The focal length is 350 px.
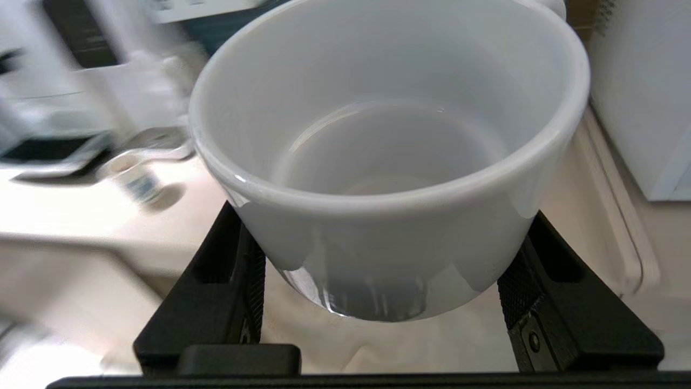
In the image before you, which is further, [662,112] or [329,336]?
[329,336]

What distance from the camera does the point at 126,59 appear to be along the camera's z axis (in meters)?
0.642

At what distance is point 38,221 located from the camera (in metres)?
0.706

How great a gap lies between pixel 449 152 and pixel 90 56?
0.792 m

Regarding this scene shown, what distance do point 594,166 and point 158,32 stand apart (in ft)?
2.585

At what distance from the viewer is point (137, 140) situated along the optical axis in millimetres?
821

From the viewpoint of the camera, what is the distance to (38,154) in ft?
2.638

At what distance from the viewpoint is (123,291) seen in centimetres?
76.0

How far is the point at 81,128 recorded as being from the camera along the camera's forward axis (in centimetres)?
83.5

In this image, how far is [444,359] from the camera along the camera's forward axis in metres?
0.763

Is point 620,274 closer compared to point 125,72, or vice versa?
point 620,274

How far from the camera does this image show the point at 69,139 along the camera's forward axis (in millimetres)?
828

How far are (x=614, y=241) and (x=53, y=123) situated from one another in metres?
1.144

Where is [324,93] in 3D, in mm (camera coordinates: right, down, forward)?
(-8, -35, 122)

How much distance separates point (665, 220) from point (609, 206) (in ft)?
0.248

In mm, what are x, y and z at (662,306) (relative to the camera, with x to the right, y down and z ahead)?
(361, 129, 401)
